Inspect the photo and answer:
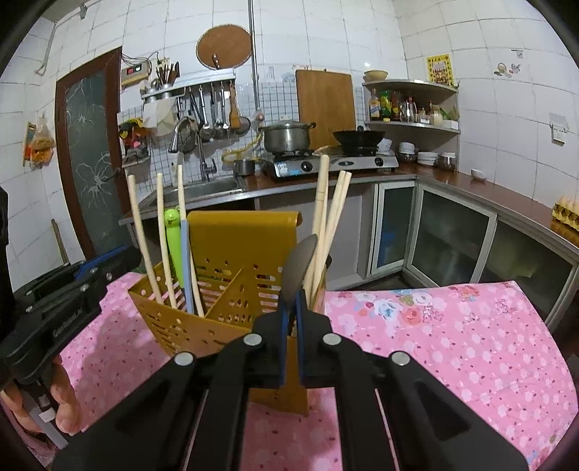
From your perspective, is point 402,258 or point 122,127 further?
point 402,258

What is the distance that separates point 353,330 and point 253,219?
0.182 meters

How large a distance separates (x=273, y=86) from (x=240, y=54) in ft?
1.035

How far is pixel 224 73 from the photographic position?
104.3cm

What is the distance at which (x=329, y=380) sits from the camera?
0.066 m

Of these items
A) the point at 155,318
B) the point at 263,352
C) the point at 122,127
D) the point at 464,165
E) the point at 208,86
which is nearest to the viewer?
the point at 263,352

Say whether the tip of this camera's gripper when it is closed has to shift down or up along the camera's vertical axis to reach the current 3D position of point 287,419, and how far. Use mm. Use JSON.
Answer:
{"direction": "down", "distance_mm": 130}

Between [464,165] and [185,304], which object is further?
[464,165]

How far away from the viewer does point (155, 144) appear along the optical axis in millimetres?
1132

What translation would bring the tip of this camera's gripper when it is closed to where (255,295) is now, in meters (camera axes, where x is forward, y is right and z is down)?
(0.072, -0.033, 0.016)

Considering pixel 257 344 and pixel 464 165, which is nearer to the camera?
pixel 257 344

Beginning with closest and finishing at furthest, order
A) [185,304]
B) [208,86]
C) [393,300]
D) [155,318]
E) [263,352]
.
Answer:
[263,352] < [155,318] < [185,304] < [393,300] < [208,86]

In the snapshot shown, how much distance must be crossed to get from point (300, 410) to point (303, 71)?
164.0 cm

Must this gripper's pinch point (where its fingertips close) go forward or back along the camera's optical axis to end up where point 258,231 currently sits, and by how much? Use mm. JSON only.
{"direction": "forward", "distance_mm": 45}

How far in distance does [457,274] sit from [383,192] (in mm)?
614

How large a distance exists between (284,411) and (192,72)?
1.584 m

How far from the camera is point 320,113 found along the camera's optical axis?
133.7 cm

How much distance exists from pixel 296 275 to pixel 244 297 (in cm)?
9.8

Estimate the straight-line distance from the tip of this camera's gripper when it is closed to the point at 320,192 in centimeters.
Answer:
7.2

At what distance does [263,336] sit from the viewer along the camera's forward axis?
85 mm

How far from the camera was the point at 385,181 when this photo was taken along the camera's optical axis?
3.452 ft

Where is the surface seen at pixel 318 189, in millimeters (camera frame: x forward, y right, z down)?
(146, 19, -32)

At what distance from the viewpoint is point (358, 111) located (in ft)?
4.661

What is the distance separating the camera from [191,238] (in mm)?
195

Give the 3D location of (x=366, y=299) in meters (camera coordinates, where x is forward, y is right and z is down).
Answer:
(0.294, 0.107, 0.086)

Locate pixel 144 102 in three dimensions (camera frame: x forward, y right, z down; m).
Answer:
(0.938, -0.876, -0.814)

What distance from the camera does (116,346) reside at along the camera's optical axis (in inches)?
8.59
